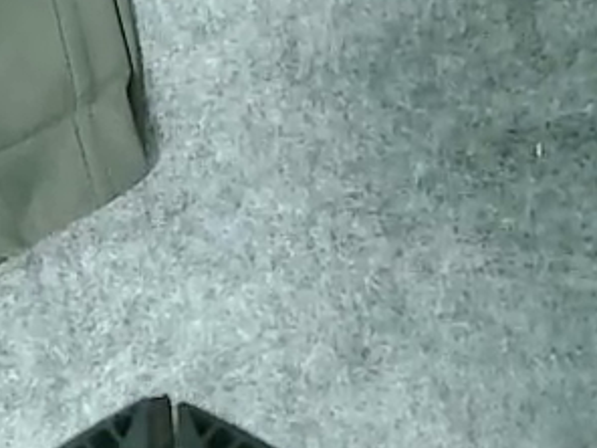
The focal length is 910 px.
From this vantage point, how far off is the point at <529, 122>?
23.2 cm
Work out how far the point at <194, 45> is from the camera's viewpoint.
22.5 cm
How far is the point at <362, 354> from me, looking through this camera?
23.7 cm
